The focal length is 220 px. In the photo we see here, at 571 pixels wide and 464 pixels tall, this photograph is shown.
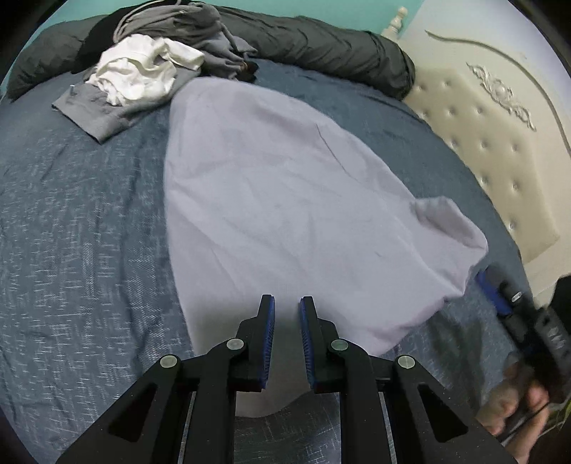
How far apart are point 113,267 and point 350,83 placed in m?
0.95

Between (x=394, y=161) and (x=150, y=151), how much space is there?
46.5 centimetres

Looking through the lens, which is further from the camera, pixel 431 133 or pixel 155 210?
pixel 431 133

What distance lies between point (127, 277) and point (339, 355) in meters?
0.17

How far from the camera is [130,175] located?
196mm

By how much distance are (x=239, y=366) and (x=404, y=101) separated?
1.16m

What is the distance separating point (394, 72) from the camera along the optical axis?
63.9 centimetres

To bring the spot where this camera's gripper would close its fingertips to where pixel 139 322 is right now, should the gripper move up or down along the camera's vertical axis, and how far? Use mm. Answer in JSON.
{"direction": "down", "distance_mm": 30}

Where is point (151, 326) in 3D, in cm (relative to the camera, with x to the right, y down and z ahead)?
(-10.5, 6.8, 13.9)

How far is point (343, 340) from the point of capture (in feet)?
0.25

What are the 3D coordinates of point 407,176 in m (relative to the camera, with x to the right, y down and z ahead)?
(0.266, -0.137, 0.405)

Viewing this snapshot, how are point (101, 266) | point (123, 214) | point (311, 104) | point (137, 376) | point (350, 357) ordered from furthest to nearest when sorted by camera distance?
point (311, 104) → point (123, 214) → point (101, 266) → point (137, 376) → point (350, 357)

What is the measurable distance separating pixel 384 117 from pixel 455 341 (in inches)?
25.83

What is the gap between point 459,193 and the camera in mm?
455

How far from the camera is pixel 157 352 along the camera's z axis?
0.13 metres

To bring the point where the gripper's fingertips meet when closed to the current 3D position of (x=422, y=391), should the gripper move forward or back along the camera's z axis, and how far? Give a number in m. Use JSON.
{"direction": "back", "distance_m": 0.082}

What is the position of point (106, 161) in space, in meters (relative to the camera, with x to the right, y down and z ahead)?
(-0.222, -0.098, 0.192)

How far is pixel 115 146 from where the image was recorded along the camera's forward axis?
8.14 inches

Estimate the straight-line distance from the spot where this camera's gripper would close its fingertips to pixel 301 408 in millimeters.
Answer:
107

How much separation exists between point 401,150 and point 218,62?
47.7cm

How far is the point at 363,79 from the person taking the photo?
704 millimetres

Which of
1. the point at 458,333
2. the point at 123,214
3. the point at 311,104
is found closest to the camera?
the point at 123,214

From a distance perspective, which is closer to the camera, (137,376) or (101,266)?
(137,376)

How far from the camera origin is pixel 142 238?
0.17 meters

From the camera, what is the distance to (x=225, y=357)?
67 millimetres

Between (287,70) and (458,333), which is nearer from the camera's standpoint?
(458,333)

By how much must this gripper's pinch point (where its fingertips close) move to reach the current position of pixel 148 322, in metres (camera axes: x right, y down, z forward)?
(-0.108, 0.030, 0.009)
